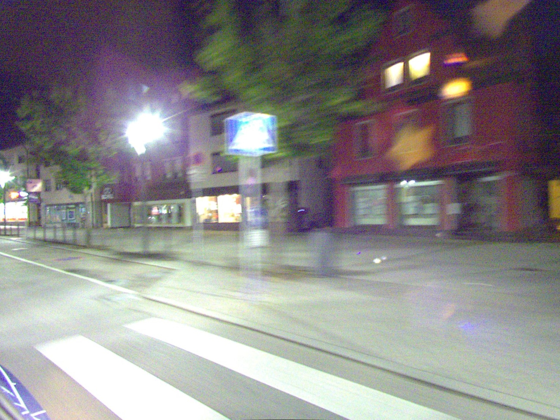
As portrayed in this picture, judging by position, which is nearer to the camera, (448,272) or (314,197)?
(448,272)

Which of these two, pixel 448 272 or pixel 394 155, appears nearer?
pixel 448 272

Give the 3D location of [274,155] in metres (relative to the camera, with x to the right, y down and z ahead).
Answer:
(-0.12, -1.32, 8.80)

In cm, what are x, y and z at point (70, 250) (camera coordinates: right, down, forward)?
(-896, 168, 1511)

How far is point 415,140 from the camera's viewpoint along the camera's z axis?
16.4 m

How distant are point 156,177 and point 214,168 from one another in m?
6.81

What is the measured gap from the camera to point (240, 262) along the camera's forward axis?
1047 centimetres

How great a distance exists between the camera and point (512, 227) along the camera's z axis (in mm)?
13363

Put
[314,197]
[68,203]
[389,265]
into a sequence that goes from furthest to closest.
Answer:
[68,203], [314,197], [389,265]

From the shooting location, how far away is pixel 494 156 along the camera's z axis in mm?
13788

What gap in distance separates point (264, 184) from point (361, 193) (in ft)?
21.8

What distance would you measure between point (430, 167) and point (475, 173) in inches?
81.4

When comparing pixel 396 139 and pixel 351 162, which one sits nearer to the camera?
pixel 396 139

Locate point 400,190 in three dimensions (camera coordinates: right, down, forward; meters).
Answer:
(6.06, -0.94, 17.42)

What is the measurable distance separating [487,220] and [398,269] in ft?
34.8

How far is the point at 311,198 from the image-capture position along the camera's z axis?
2302 cm

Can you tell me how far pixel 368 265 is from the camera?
965 cm

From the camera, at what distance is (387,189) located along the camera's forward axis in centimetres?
1729

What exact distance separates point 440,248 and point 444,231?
3.04m

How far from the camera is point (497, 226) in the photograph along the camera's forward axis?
1385 centimetres

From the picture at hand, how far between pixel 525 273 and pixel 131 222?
1201 inches

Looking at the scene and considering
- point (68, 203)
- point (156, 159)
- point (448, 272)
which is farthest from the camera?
point (68, 203)

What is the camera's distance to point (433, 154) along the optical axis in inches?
614
